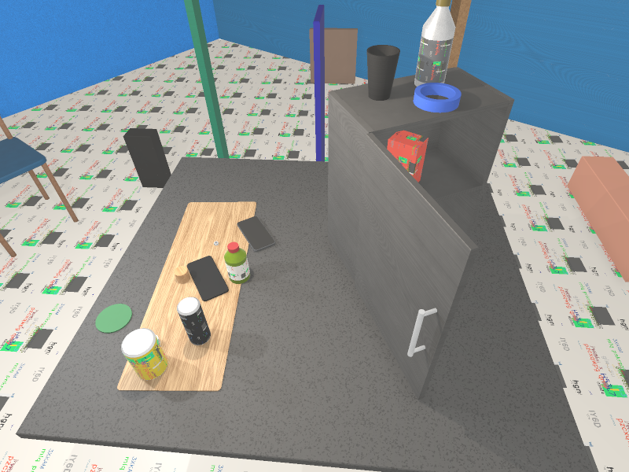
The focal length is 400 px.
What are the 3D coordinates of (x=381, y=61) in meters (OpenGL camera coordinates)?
(0.141, 0.364, -0.841)

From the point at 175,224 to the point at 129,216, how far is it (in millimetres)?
1426

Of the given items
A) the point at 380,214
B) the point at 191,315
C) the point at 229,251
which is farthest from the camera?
the point at 229,251

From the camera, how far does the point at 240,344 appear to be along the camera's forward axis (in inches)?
39.65

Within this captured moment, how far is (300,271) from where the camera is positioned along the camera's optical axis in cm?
117.7

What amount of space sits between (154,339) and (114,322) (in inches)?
9.23

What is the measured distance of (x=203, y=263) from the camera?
3.923 ft

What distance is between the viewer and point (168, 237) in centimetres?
129.4

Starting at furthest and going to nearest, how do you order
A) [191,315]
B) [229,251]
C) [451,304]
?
[229,251]
[191,315]
[451,304]

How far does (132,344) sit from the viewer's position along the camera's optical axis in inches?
34.83

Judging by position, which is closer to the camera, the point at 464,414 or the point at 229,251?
the point at 464,414

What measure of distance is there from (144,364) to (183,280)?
0.970 feet

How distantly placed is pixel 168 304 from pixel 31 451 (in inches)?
41.69

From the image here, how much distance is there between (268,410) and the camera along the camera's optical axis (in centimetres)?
88.6

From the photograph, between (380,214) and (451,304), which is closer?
(451,304)

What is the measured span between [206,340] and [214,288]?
0.168 meters

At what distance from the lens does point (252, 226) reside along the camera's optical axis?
1.308 meters

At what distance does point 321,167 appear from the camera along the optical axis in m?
1.564

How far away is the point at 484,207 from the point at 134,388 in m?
1.179

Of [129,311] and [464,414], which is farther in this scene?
[129,311]

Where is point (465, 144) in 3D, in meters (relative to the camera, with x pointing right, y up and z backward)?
(0.403, 0.245, -1.075)

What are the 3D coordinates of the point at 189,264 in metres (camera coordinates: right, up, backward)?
(-0.370, -0.085, -1.192)

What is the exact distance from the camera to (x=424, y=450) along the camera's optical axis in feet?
2.690
